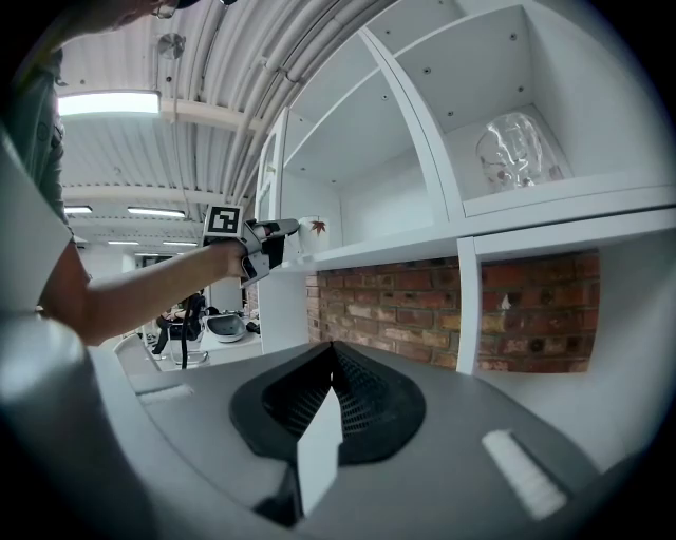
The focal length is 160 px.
Depth estimate for the cup at (313, 231), please.
a) 634 millimeters
b) 355 millimeters
Answer: b)
In this picture, how far from the camera is pixel (380, 294)?
a) 550 millimeters
b) 778 millimeters
c) 1100 millimeters
Answer: a)
Please report the distance between the lens and pixel (352, 179).
a) 285 millimeters
b) 546 millimeters
c) 1048 millimeters
Answer: b)
Which one is closer to the lens, pixel (331, 142) or pixel (340, 310), in this image?
a) pixel (331, 142)
b) pixel (340, 310)
Answer: a)
Could you tell me how far apart pixel (380, 294) and pixel (321, 219) really are?
a) 796 millimeters
b) 521 millimeters
c) 341 millimeters
d) 224 millimeters
Answer: c)
